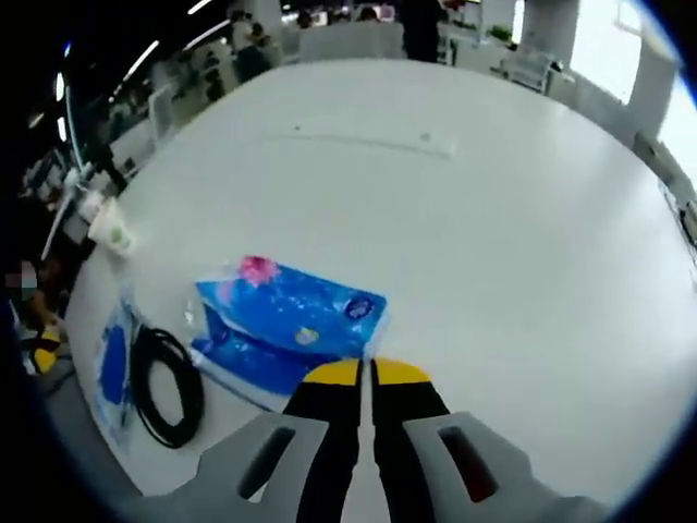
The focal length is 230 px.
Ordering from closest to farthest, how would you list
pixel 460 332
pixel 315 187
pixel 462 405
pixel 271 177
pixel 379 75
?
pixel 462 405
pixel 460 332
pixel 315 187
pixel 271 177
pixel 379 75

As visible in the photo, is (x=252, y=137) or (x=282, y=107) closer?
(x=252, y=137)

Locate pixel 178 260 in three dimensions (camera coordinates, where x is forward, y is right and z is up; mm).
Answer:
(202, -205, -6)

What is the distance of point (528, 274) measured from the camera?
6.32 inches

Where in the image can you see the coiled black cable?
[166,384]

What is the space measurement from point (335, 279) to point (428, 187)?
130 mm

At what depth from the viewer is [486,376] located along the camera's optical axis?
0.13 metres

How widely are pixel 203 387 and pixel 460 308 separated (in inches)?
8.35

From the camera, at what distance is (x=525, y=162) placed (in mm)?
237

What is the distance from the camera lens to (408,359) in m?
0.14

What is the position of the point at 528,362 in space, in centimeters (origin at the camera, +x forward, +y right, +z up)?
(12.5, 12.7, -8.0)

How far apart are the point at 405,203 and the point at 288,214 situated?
11.4cm

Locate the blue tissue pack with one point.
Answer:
(288, 321)

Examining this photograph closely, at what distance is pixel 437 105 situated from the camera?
13.03 inches

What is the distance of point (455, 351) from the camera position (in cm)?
13.9

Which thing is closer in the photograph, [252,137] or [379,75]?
[252,137]

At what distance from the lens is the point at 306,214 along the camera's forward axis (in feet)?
0.70

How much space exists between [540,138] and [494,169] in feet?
0.64

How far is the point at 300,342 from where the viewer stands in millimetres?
133
